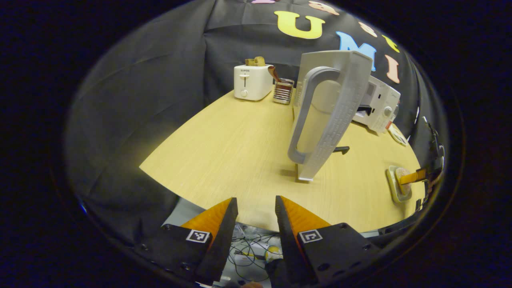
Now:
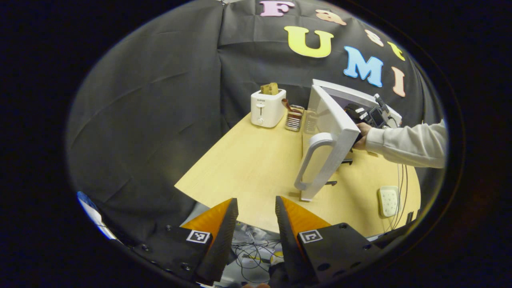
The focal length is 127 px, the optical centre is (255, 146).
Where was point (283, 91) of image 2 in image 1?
[270, 65]
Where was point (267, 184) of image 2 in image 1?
[251, 160]
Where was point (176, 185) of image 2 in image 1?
[142, 166]
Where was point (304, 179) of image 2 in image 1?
[301, 148]
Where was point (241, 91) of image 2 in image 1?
[226, 71]
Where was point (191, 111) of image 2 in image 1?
[171, 91]
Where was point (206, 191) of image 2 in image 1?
[173, 170]
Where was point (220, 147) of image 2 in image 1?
[196, 121]
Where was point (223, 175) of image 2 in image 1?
[195, 150]
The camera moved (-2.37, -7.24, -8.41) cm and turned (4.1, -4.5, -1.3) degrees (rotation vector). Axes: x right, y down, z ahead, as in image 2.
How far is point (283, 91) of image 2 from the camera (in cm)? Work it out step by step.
Same point in image 1: (270, 65)
Lens distortion: too large to triangulate
Depth ≈ 63.7 cm
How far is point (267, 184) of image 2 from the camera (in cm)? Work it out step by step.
Same point in image 1: (251, 160)
Lens distortion: too large to triangulate
Depth ≈ 35.8 cm
